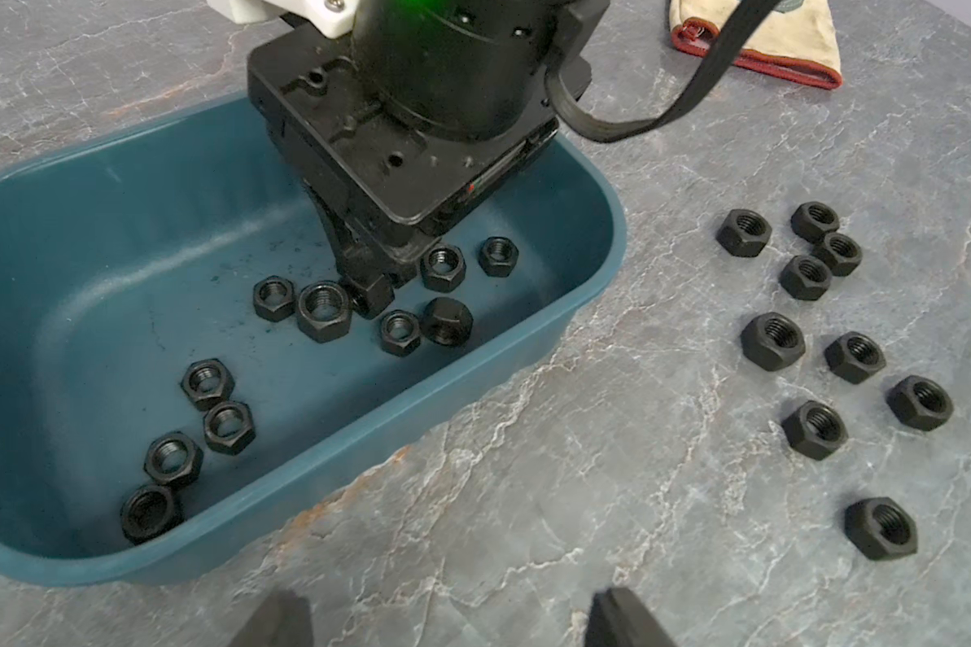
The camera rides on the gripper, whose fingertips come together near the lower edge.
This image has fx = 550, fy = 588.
> how far left or right do the fingers have to go to be in line with the nuts near 855,360
7.8 inches to the right
> What is the forward (approach-axis) distance from the jaw tips to the storage box near 266,506?
around 2.3 inches
> left or right for the storage box near 266,506
left
